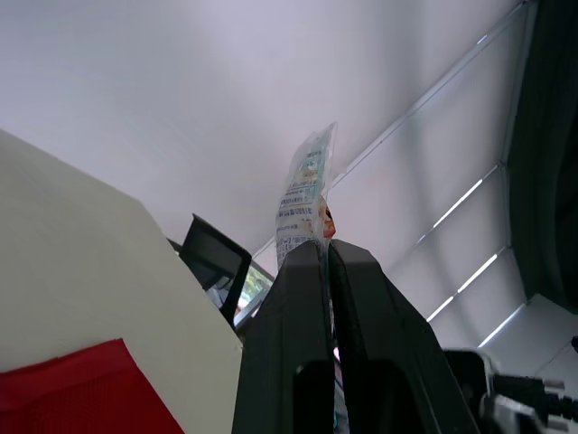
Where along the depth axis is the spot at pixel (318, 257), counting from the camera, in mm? 83 millimeters
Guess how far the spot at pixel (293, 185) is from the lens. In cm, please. 12.7 centimeters
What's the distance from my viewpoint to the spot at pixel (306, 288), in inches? 2.7 inches
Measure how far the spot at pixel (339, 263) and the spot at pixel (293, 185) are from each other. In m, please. 0.051 meters
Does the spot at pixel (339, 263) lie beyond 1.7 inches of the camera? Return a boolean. true
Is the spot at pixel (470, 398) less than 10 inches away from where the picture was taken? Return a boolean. true
